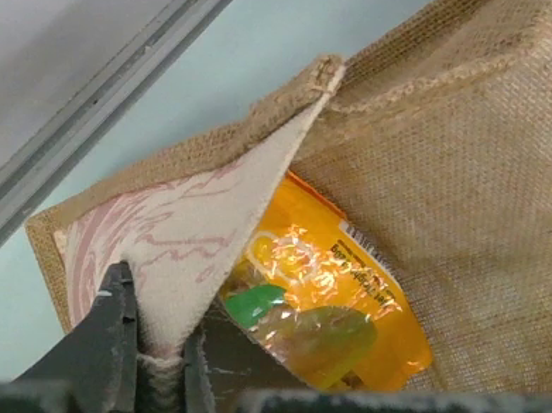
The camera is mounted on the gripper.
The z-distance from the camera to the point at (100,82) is 50.1 centimeters.
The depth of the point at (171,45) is 51.1 centimeters.
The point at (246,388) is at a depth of 7.9 centimeters.
